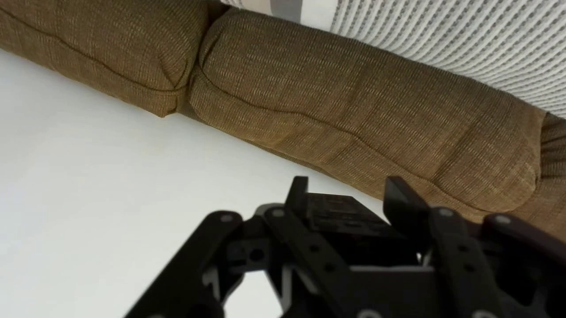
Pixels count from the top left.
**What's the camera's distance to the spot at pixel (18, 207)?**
Roughly 25.8 in.

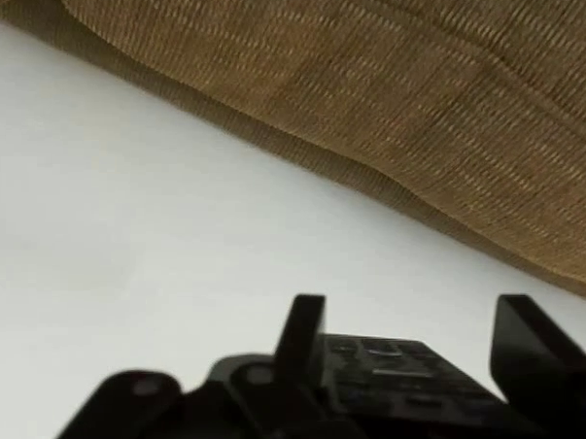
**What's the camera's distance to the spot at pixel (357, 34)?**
Roughly 15.7 in.

